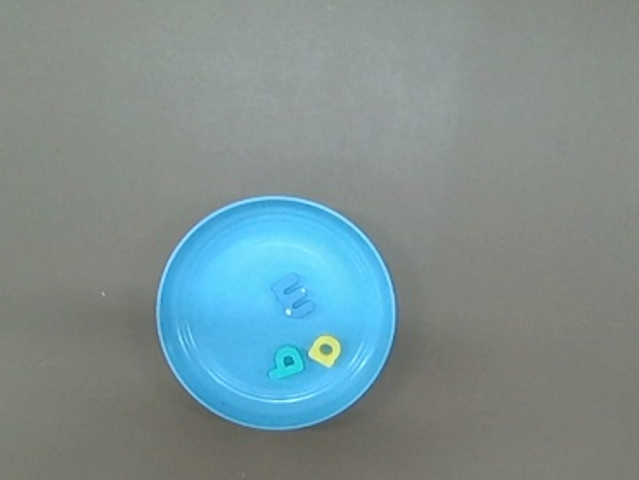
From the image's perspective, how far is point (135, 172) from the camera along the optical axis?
0.568 m

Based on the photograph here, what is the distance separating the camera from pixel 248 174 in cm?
57.0

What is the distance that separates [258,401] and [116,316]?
0.469ft

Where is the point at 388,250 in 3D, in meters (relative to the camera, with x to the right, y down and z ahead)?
(0.059, 0.010, 0.578)

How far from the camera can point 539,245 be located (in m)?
0.581

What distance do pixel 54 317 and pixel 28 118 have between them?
168 millimetres

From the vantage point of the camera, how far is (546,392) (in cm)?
59.0

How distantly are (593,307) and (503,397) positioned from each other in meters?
0.112

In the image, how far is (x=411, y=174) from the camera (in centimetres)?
57.4

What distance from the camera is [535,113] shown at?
0.572 metres

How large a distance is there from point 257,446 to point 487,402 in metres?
0.209

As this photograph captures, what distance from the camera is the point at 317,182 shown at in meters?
0.572

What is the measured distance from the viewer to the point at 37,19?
0.558 meters

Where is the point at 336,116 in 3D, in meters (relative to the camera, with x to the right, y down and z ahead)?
(0.014, -0.101, 0.569)

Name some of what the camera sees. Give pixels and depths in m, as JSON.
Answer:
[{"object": "round sky-blue plate", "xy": [210, 305], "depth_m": 0.571}]
